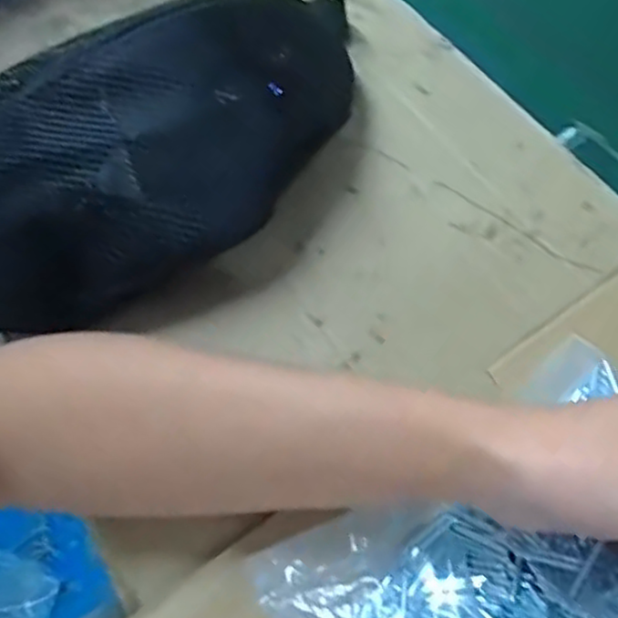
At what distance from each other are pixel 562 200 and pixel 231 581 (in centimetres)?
26.3

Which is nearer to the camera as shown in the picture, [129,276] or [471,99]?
[129,276]

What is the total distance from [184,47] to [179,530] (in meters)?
0.228

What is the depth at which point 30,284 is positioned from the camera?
0.354 metres

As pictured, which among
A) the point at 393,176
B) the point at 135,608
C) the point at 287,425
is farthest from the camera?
the point at 393,176

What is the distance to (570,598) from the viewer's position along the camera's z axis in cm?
27.9

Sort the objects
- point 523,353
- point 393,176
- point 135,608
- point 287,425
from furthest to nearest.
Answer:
point 393,176, point 523,353, point 135,608, point 287,425

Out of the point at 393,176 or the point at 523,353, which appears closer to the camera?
the point at 523,353

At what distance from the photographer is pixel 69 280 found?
0.356 meters

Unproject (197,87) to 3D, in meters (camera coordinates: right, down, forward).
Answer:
(-0.054, -0.109, 0.347)

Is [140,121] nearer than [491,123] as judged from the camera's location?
Yes

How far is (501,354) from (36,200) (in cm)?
23.9

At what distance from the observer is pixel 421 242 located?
1.266 feet

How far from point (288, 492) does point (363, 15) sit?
32.9 centimetres

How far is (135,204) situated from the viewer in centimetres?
35.1

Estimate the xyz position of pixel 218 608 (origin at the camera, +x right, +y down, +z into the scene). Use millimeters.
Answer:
(-38, 128, 308)

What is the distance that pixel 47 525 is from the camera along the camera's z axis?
3.545 feet

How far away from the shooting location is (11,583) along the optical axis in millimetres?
1047

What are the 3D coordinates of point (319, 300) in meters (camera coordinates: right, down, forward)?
(0.006, -0.005, 0.373)

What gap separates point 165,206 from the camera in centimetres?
35.3

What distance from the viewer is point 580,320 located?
35.3 cm

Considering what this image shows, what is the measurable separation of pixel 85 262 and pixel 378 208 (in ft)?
0.524

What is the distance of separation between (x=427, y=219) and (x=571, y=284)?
0.085 meters
